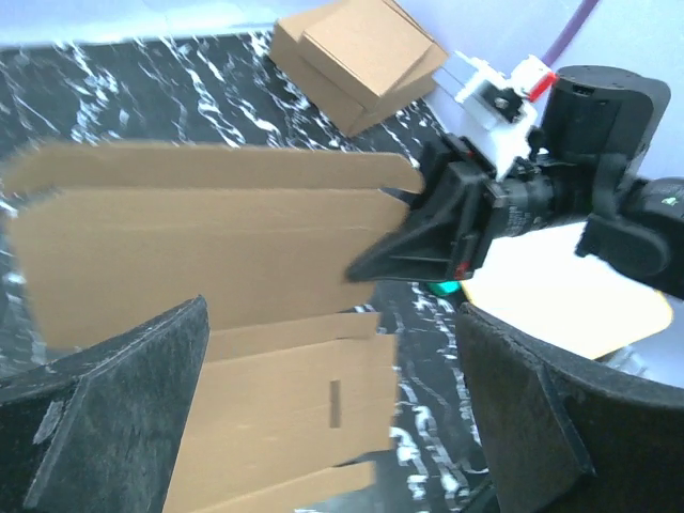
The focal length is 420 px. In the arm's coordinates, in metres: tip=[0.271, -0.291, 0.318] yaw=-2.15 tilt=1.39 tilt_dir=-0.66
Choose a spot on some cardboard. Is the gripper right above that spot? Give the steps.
Cardboard: at (258, 230)
Going straight down, the gripper lands at: (211, 417)
Gap right in the image ≈ -0.010 m (measured parallel to the ground, though from here the point appears right of the landing spot)
Gap up in the image ≈ 0.089 m
Image right, in the arm's axes = (cos(yaw), sin(yaw)) = (cos(-2.15), sin(-2.15)) = (-0.547, -0.837)
Image up, in the arm's axes = (-sin(yaw), cos(yaw)) = (0.837, -0.547)
Move = gap right × image right + gap up × image up = -0.010 × (-0.547, -0.837) + 0.089 × (0.837, -0.547) = (0.080, -0.040) m
Goal = tip + move = (0.271, -0.291) + (0.080, -0.040) = (0.351, -0.331) m
Length of the move = √(0.080² + (-0.040)²) = 0.089 m
Lined up (within 0.02 m)? 0.089 ≥ 0.02, so no
